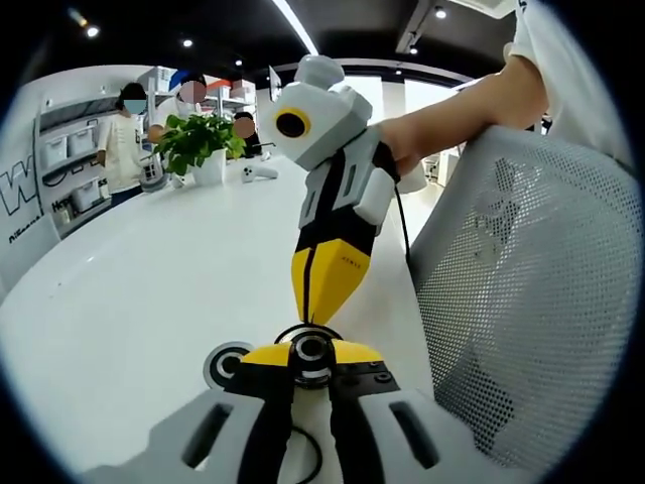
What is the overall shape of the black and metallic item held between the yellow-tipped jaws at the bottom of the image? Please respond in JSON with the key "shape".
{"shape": "round"}
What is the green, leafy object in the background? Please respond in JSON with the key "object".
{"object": "potted plant"}
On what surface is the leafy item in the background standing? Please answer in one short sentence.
It is standing on a smooth white tabletop.
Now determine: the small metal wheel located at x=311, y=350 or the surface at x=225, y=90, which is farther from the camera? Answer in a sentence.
Checking the small metal wheel located at x=311, y=350 against the surface at x=225, y=90, the farther from the camera turns out to be the surface at x=225, y=90.
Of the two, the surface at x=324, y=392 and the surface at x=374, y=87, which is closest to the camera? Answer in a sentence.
Of the two, the surface at x=324, y=392 and the surface at x=374, y=87, the one nearest the camera is the surface at x=324, y=392.
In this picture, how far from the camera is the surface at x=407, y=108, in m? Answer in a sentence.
Measured from the camera, the surface at x=407, y=108 is 4.35 m away.
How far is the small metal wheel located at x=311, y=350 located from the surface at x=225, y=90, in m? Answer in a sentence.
distance from the small metal wheel located at x=311, y=350 to the surface at x=225, y=90 is roughly 4.26 m
